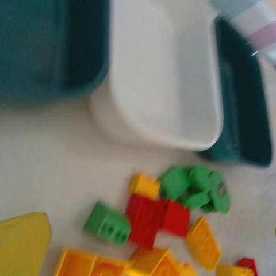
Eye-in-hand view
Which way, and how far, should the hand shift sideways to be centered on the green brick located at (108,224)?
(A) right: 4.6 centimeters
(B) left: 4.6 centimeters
(B) left: 4.6 centimeters
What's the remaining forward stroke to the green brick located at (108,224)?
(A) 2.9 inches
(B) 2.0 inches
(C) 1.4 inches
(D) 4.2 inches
(A) 2.9 inches
